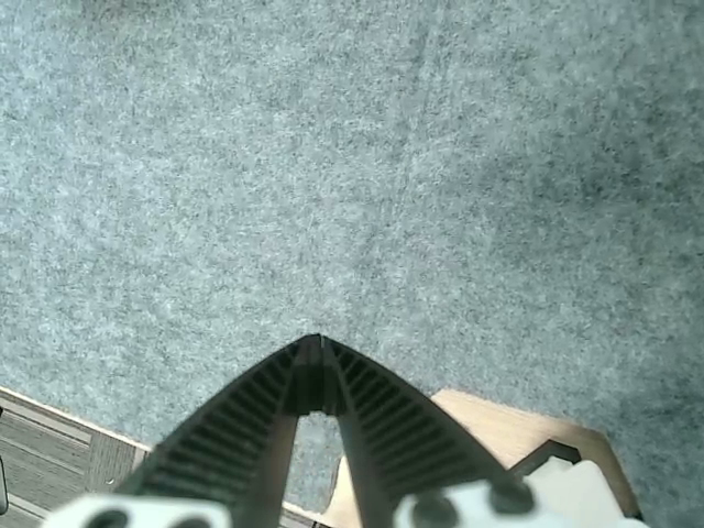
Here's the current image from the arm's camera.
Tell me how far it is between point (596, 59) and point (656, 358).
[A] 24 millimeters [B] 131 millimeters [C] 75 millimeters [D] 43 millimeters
[B]
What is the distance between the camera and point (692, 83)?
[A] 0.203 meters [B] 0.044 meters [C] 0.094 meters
[A]
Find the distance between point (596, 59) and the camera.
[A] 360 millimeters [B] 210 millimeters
[B]
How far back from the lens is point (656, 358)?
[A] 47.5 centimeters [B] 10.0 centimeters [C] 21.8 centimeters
[C]
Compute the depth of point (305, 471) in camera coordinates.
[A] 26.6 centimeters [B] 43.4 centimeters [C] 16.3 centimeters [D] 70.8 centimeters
[A]
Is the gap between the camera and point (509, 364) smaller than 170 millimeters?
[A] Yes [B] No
[B]
